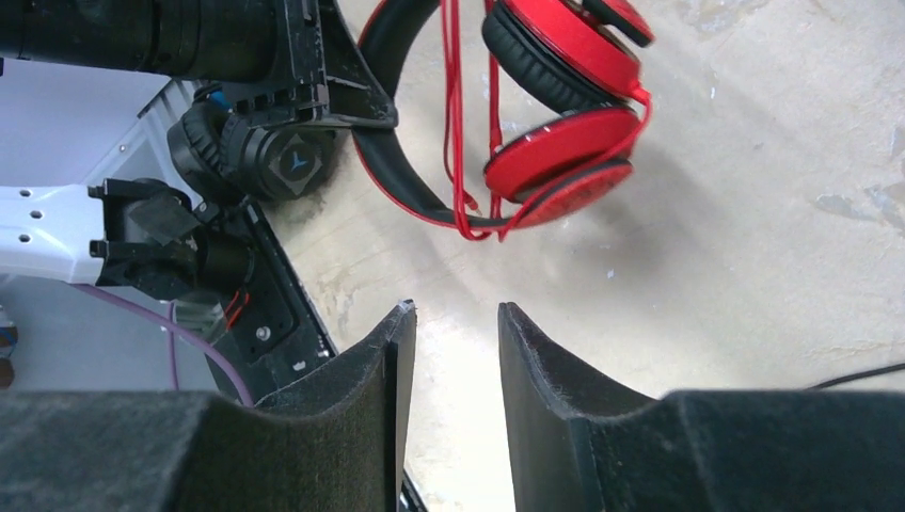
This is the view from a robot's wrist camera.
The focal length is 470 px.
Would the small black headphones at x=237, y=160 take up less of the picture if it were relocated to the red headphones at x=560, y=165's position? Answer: no
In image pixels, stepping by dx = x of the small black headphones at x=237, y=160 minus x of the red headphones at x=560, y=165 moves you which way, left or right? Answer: left
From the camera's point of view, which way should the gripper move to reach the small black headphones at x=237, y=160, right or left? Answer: left
